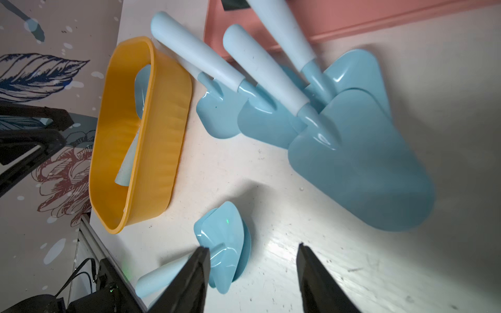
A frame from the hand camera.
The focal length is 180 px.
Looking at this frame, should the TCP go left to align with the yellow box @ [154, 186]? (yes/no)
yes
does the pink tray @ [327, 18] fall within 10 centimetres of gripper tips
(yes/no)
no
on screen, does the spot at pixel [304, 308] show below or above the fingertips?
below
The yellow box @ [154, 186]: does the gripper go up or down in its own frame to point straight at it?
down
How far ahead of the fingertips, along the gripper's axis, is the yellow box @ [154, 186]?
0.129 metres
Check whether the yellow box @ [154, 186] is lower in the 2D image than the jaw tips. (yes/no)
no
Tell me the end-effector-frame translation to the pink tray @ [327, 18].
right 0.066 metres, up 0.119 metres, forward 0.126 metres
